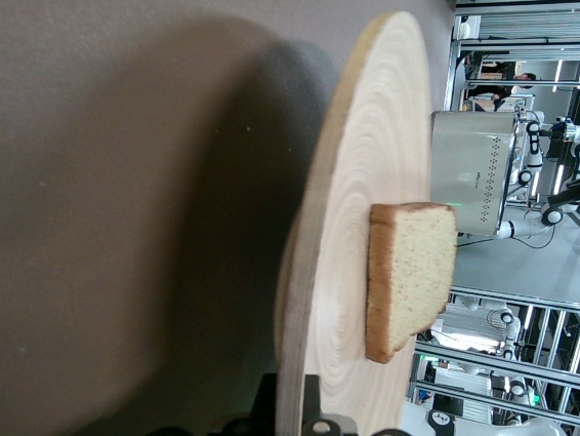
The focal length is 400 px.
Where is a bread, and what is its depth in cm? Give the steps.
Pixel: (411, 235)
Edge pixels: (409, 336), (414, 203)
Apparent size = √((414 − 409)² + (336 − 203)²) = 133 px
True size ≈ 9.2 cm
Depth = focal length × true size / apparent size = 400 × 9.2 / 133 = 27.7 cm
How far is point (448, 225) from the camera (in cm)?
29.5
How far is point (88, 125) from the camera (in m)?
0.101
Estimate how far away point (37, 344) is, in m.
0.096
